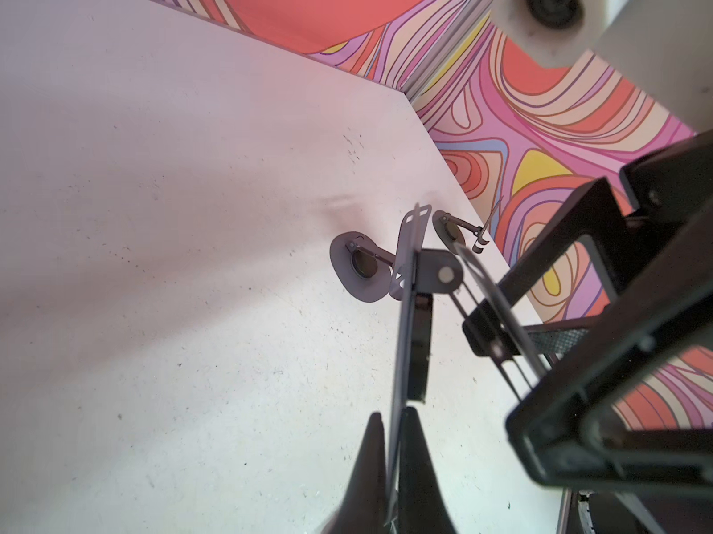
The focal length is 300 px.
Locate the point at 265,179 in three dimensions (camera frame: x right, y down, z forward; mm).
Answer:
(-92, -86, 317)

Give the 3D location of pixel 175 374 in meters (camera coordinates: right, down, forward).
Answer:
(-0.112, 0.063, 0.199)

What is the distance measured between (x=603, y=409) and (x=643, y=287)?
2.5 centimetres

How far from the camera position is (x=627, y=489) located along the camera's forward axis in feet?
0.199

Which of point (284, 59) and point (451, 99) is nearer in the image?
point (284, 59)

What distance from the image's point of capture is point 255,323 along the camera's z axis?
24.3 cm

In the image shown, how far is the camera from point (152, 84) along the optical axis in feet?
0.944

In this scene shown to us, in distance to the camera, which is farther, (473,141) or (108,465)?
(473,141)

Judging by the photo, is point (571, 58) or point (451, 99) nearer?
point (571, 58)

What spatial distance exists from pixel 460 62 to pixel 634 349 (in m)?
0.769

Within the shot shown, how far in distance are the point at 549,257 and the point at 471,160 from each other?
636 millimetres

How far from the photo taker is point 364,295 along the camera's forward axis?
324mm

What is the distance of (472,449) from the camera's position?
318 millimetres

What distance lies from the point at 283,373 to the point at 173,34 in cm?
35.4

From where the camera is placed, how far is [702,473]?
0.057 metres

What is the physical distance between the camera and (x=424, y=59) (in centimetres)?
67.5

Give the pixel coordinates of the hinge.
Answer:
[441,276]

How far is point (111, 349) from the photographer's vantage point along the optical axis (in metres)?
0.187
